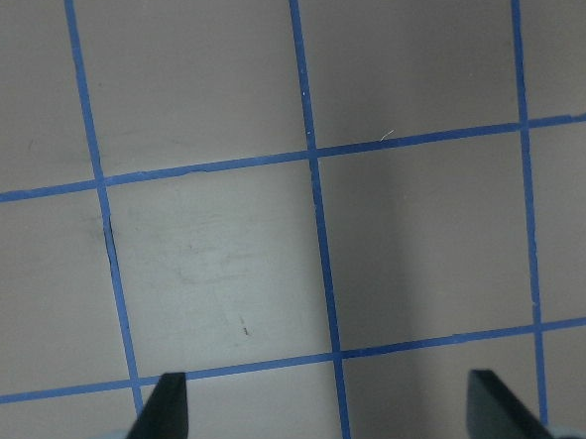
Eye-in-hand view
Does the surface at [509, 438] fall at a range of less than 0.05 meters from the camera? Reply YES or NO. NO
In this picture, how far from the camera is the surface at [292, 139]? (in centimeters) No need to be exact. 51 centimeters.
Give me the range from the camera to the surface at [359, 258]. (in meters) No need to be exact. The depth is 0.53 meters.
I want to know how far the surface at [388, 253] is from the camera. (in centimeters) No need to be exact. Its depth is about 53 centimeters.
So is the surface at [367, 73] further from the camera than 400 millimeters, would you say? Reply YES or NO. YES
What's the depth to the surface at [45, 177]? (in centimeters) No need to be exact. 51 centimeters or so.
